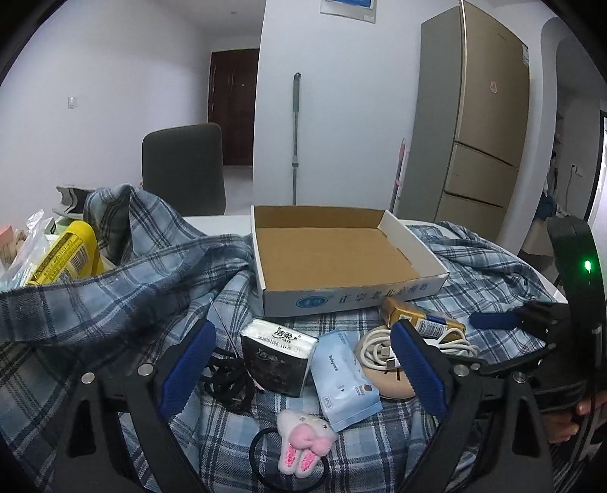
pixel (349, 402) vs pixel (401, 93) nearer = pixel (349, 402)
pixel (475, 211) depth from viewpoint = 95 centimetres
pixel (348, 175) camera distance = 135 centimetres
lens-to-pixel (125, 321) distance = 13 centimetres
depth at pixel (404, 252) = 36 centimetres
